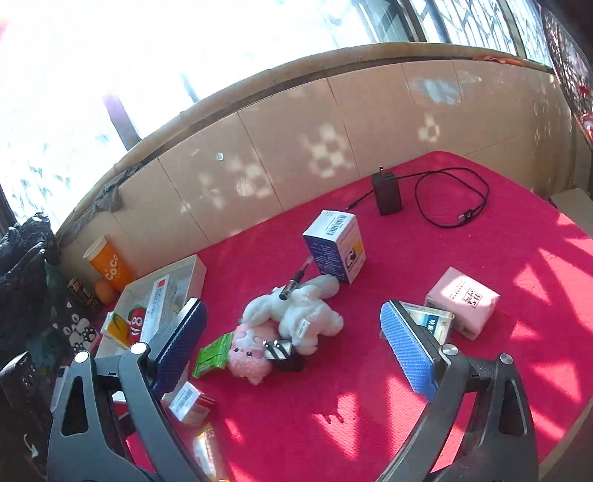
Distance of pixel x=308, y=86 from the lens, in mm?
~387 mm.
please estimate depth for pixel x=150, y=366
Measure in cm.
~6.0 cm.
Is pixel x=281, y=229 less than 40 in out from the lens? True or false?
True.
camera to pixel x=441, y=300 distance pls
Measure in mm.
~191 mm.
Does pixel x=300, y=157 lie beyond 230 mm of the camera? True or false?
True.
